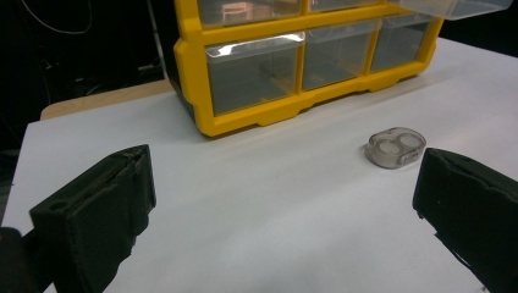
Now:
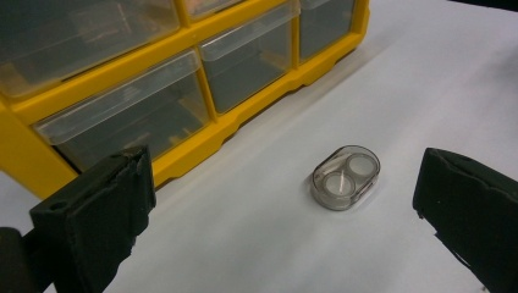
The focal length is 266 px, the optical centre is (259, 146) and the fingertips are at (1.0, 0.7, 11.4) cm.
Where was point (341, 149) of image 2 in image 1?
[394, 129]
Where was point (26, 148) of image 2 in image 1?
[197, 59]
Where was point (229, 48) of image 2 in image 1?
[326, 37]
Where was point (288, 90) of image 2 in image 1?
[356, 91]
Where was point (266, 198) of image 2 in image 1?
[328, 150]
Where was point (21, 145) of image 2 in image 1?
[196, 56]
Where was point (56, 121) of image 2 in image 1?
[216, 49]
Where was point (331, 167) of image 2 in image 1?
[385, 137]
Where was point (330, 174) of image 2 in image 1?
[384, 140]
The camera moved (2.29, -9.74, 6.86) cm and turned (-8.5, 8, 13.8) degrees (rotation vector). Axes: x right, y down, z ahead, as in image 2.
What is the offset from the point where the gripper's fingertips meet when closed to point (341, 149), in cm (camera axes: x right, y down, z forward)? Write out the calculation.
Match in image 1: (394, 129)
Lens distortion: small
Without the rotation = (394, 129) rotated by (8.5, -8, -13.8) degrees = (341, 64)
Disparity in y = 64 − 149 = -85 px
Pixels from centre = 64 − 146 = -82 px
Depth = (focal length × move down − pixels from centre × move ahead) ÷ disparity = (266 × (-9.74) − (-82) × 6.86) ÷ (-85) = (-2590.84 − (-562.52)) ÷ (-85) = -2028.32 ÷ (-85) = 23.9 cm
Right of the camera = (x − centre x) × depth ÷ focal length = (341 − 259) × 23.9 ÷ 266 = 7.4 cm
Down from the camera = (y − centre y) × depth ÷ focal length = (149 − 146) × 23.9 ÷ 266 = 0.3 cm
From the fingertips = (right, down, depth) − fingertips = (7.4, 0.3, 23.9) − (1.0, 0.7, 11.4) = (6.4, -0.4, 12.5) cm
If I closed now, would that point be between the fingertips? no
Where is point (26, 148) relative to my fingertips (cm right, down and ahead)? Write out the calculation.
Match in image 1: (197, 59)
Lens distortion: small
Without the rotation = (197, 59) rotated by (8.5, -8, -13.8) degrees = (125, 32)
Disparity in y = 32 − 148 = -116 px
Pixels from centre = 32 − 146 = -114 px
Depth = (focal length × move down − pixels from centre × move ahead) ÷ disparity = (266 × (-9.74) − (-114) × 6.86) ÷ (-116) = (-2590.84 − (-782.04)) ÷ (-116) = -1808.8 ÷ (-116) = 15.6 cm
Right of the camera = (x − centre x) × depth ÷ focal length = (26 − 259) × 15.6 ÷ 266 = -13.7 cm
Down from the camera = (y − centre y) × depth ÷ focal length = (148 − 146) × 15.6 ÷ 266 = 0.1 cm
From the fingertips = (right, down, depth) − fingertips = (-13.7, 0.1, 15.6) − (1.0, 0.7, 11.4) = (-14.7, -0.6, 4.2) cm
If I closed now, would that point be between the fingertips? no
